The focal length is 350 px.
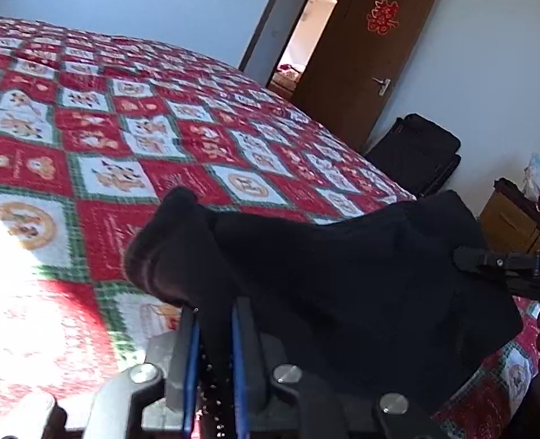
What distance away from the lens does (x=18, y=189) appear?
0.216 m

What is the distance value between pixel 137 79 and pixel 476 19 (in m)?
2.520

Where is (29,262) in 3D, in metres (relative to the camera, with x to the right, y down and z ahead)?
(-0.144, 0.027, 0.172)

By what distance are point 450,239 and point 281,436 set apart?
22.8 centimetres

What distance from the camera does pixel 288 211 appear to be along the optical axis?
0.414m

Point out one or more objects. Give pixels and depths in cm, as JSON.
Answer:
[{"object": "black bag", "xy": [419, 152], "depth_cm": 224.5}, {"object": "open brown door", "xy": [368, 53], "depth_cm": 254.6}, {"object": "wooden cabinet", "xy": [509, 223], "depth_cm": 139.7}]

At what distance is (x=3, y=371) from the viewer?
0.372 ft

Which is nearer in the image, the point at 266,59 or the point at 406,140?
the point at 406,140

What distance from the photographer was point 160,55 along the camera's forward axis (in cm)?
112.5

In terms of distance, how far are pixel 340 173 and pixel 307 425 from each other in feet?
2.261

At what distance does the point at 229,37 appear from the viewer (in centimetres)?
233.9

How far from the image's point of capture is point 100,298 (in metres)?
0.186

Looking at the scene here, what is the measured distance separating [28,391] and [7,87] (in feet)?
1.441

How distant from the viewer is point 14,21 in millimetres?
828

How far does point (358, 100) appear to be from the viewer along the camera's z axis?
103.87 inches

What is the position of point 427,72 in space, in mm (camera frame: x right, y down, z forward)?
(1251, -1105, 2299)

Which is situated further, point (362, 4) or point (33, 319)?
point (362, 4)

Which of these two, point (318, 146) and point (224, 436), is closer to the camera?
point (224, 436)
